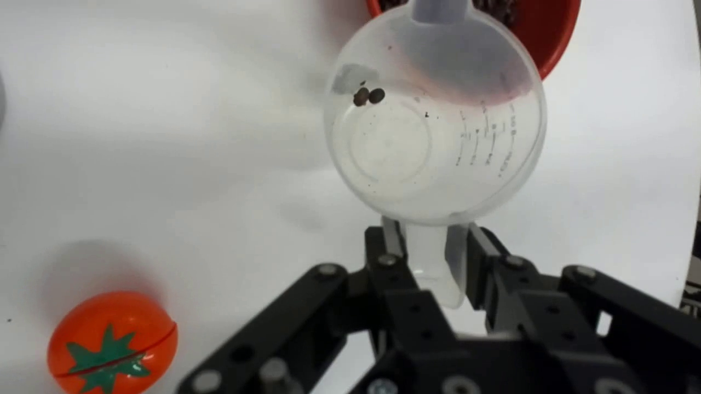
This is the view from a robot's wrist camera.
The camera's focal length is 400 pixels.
Query: Is the spot at pixel <83, 330> more in the foreground than the bowl there at <556, 40>?
Result: Yes.
Query: distance camera the spot at pixel <202, 378>
Measure in inches. Just the number.
Result: 3.2
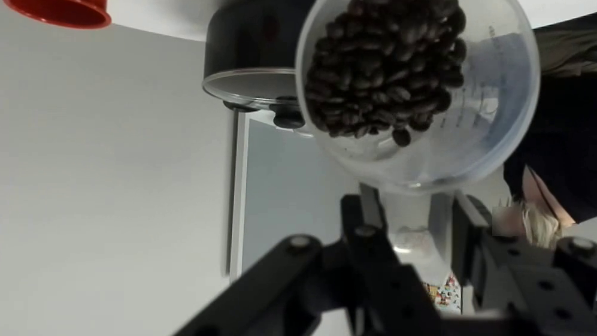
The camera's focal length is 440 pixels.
Query: Is the spot at pixel <143, 164> more in the foreground than the spot at pixel <224, 182>?
Result: Yes.
Query: distance camera the spot at pixel <225, 66>
Measure in inches. Just the number.
Result: 21.1
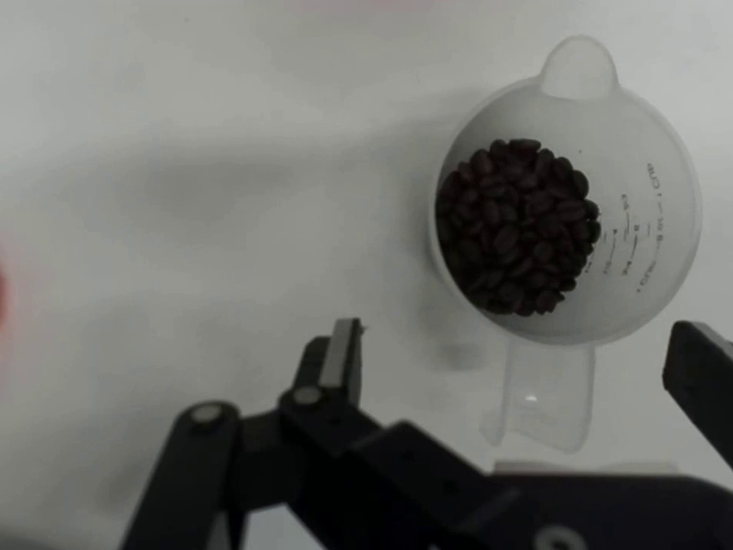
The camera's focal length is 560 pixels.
Query: Is the beans at <519, 229> more in the foreground than the spot at pixel <282, 132>?
Result: Yes.
Query: distance camera the jar at <643, 192>
Measure in inches. Just the number.
Result: 7.8
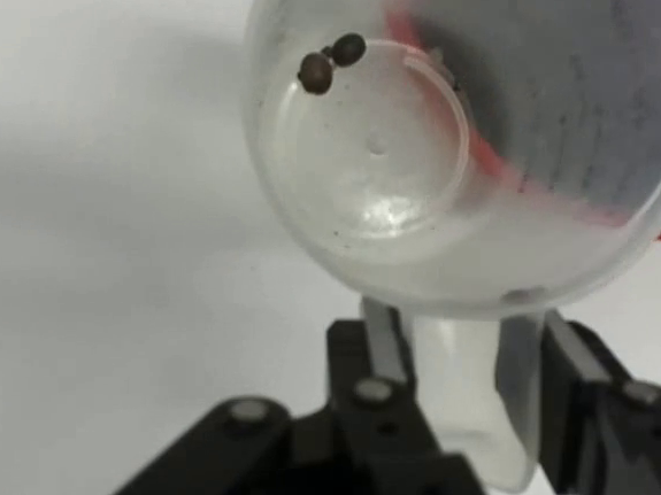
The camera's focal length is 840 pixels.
Query: distance camera the spot at pixel <97, 381>
Measure in inches. Just the number.
Result: 10.7
